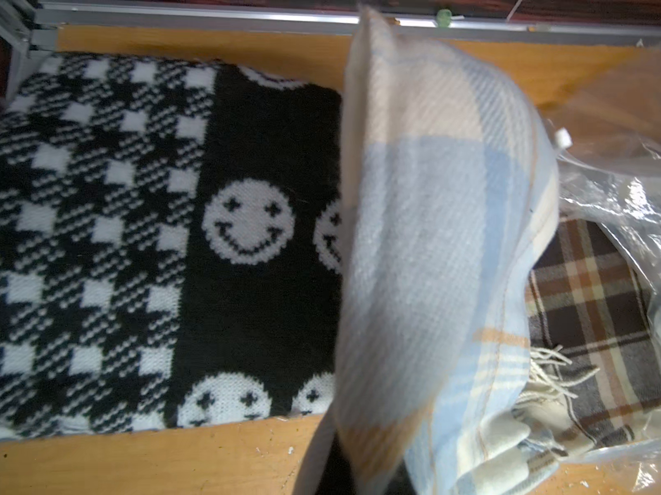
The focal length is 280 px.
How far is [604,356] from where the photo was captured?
0.817 ft

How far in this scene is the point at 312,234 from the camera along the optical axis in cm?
22.7

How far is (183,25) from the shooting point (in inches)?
14.93

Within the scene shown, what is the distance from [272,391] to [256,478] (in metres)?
0.136

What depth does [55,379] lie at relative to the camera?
19.1 cm

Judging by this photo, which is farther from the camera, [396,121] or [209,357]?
[209,357]

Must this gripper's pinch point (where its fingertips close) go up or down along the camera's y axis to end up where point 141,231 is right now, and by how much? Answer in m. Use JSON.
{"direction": "up", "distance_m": 0.061}

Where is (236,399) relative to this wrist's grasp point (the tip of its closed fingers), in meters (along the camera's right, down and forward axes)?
(-0.078, 0.057, 0.121)

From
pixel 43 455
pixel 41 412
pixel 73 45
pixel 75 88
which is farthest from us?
pixel 73 45

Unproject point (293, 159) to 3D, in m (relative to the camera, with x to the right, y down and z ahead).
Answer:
(-0.028, -0.067, 0.229)

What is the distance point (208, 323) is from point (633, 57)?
0.675 m

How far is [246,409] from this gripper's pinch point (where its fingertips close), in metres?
0.158

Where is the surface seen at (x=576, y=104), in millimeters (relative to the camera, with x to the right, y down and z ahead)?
(360, -196, 376)

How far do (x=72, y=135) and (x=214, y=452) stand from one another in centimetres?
29.1

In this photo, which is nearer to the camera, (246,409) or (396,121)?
(396,121)

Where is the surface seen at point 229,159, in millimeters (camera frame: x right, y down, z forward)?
(-76, -63, 220)

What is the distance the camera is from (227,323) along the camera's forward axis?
0.694ft

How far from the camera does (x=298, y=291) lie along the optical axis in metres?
0.222

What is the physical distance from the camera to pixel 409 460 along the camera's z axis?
65 mm

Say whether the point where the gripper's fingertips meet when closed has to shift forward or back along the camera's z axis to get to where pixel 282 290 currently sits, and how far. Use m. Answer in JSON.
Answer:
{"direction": "forward", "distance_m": 0.124}

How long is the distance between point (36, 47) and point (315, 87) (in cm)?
38.0

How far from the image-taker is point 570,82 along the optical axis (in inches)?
15.04

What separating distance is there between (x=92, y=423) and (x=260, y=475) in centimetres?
17.2

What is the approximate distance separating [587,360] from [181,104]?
417 mm

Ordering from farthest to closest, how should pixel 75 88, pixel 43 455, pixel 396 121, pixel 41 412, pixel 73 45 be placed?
pixel 73 45 → pixel 43 455 → pixel 75 88 → pixel 41 412 → pixel 396 121

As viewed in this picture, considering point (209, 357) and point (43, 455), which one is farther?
point (43, 455)

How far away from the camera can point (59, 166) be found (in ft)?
0.674
